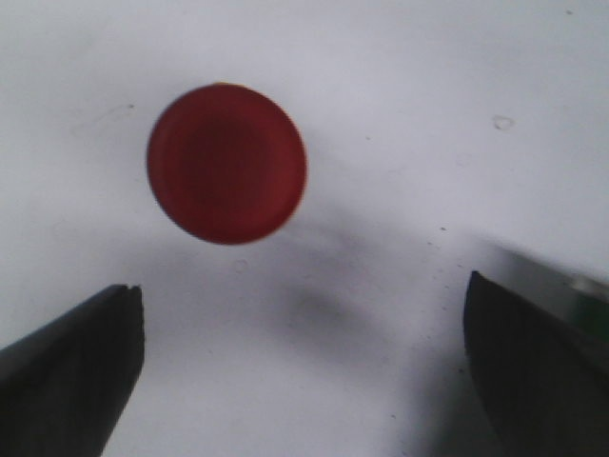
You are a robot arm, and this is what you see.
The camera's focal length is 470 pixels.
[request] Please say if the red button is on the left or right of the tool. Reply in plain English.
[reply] left
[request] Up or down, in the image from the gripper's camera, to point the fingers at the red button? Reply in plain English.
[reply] Camera frame says up.
